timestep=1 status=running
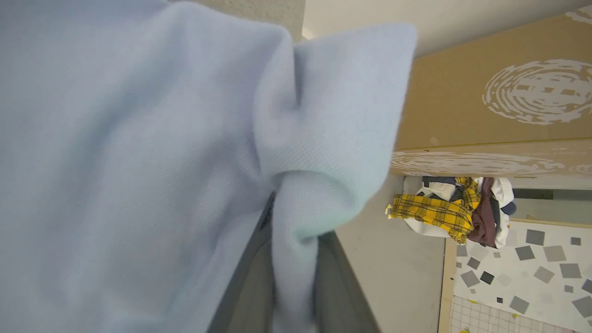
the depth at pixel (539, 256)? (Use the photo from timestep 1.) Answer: 50.4 in
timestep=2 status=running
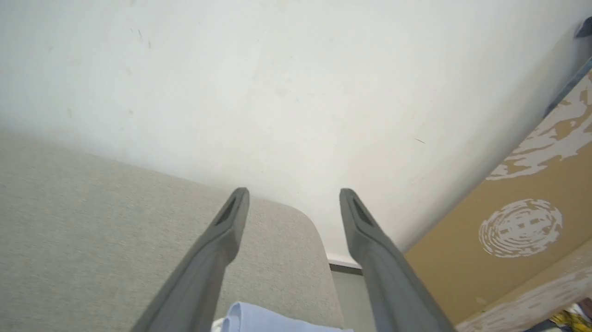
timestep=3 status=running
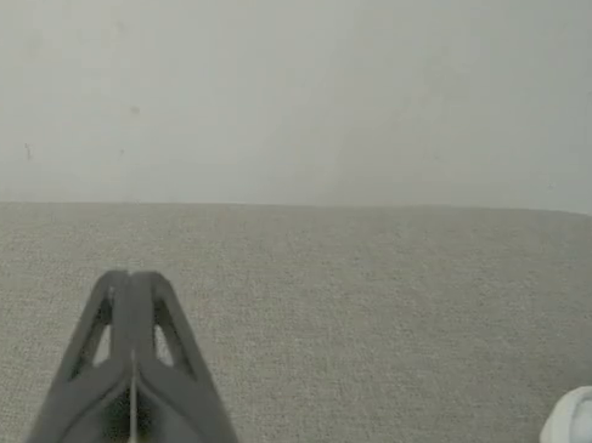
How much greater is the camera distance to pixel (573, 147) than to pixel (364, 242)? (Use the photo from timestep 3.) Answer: 8.8 in
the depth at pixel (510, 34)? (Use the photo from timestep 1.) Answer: 16.3 in
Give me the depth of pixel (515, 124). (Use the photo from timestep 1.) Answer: 15.6 in
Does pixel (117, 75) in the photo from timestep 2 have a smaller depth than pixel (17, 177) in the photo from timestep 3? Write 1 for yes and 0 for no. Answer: 1
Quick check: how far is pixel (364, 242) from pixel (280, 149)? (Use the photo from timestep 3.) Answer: 8.8 in
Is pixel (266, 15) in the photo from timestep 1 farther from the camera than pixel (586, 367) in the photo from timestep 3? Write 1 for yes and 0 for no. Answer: 0
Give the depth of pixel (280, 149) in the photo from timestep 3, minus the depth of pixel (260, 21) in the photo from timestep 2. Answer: 9.7 in
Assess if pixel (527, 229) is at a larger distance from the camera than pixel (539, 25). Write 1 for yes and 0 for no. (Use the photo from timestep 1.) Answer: 1
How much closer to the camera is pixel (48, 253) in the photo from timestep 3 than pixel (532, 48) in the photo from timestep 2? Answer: 2.8 in
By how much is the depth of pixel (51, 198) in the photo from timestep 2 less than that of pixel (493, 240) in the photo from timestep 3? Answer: 7.6 in
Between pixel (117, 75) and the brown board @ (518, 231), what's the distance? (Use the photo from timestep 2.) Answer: 35.8 in
